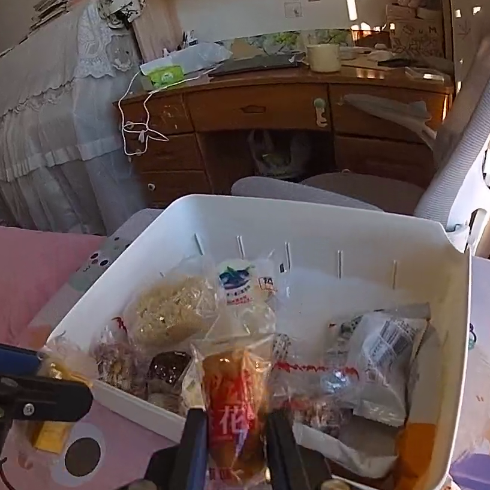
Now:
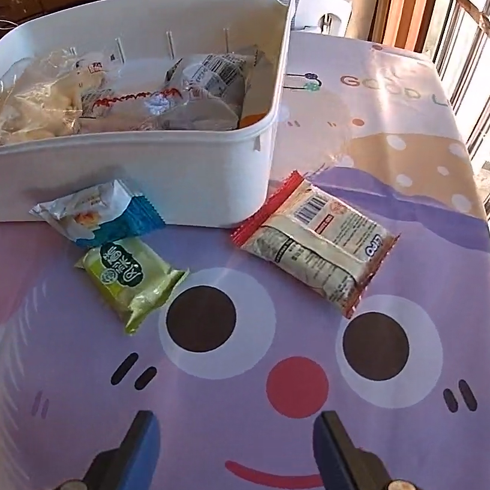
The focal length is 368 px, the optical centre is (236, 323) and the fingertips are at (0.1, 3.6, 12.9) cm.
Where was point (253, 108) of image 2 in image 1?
[423, 412]
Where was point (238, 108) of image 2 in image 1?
[403, 392]
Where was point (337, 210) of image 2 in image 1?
out of view
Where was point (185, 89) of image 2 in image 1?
[362, 370]
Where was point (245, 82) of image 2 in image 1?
[412, 353]
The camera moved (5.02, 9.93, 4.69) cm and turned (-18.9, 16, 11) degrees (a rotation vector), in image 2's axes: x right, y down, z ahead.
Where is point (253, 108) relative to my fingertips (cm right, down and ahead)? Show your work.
In image 1: (423, 412)
Lens distortion: too large to triangulate
Depth ~ 20.7 cm
Right of the camera ~ 1.1 cm
Down from the camera ~ -13.9 cm
From the fingertips = (right, down, depth) - fingertips = (1.1, -13.9, 20.7) - (0.1, 3.6, 12.9) = (1.0, -17.5, 7.8) cm
Between the fingers? no
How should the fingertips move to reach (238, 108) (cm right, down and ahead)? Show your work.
In image 1: (403, 392)
Lens distortion: too large to triangulate
Depth ~ 22.5 cm
Right of the camera ~ 0.2 cm
Down from the camera ~ -15.0 cm
From the fingertips = (right, down, depth) - fingertips = (0.2, -15.0, 22.5) - (0.1, 3.6, 12.9) = (0.1, -18.6, 9.6) cm
Between the fingers? no
